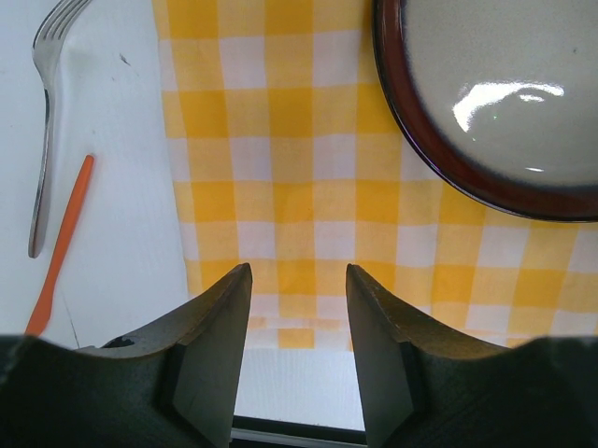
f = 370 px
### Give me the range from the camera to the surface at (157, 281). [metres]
0.262 m

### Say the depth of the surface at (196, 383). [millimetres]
75 mm

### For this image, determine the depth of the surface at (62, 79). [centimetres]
21.8 cm

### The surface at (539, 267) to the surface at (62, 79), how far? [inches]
12.0 in

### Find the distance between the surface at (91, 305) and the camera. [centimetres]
28.0 cm

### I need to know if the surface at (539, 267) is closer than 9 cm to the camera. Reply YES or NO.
NO

